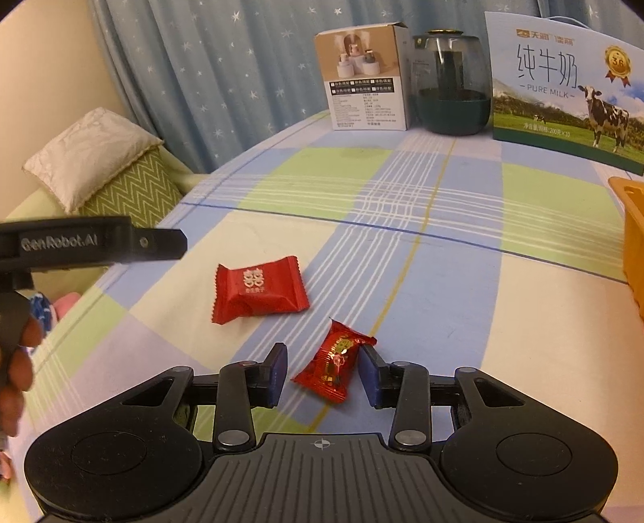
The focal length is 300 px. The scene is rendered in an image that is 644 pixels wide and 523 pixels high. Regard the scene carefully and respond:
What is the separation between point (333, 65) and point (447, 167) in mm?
269

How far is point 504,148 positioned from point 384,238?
0.26m

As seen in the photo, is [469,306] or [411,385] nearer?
[411,385]

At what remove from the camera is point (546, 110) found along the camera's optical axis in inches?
11.96

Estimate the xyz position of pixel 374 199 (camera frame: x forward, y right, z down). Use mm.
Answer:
(305, 54, -64)

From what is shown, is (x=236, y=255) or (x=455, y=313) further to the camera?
(x=236, y=255)

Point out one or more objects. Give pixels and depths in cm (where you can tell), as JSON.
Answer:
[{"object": "white printed carton", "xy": [365, 80], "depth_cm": 42.6}, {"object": "dark green glass jar", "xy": [452, 92]}, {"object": "small red foil-wrapped candy", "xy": [335, 362], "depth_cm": 16.0}, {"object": "flat red pillow-shaped snack packet", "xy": [258, 294], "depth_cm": 20.6}, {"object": "blue-green milk gift box", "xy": [565, 88]}]

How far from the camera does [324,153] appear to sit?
43.2cm

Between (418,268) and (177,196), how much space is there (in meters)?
1.01

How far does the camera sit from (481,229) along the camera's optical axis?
237 mm

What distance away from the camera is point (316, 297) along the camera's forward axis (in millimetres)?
222

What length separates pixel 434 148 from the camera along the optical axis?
1.238 feet

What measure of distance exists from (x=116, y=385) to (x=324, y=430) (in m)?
0.17

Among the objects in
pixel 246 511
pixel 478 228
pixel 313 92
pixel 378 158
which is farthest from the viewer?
pixel 313 92

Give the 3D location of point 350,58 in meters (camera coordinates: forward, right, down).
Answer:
(0.409, 0.046, -0.328)

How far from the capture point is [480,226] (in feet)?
0.79

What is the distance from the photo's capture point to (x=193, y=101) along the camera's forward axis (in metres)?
0.93

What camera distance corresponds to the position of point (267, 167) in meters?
0.44
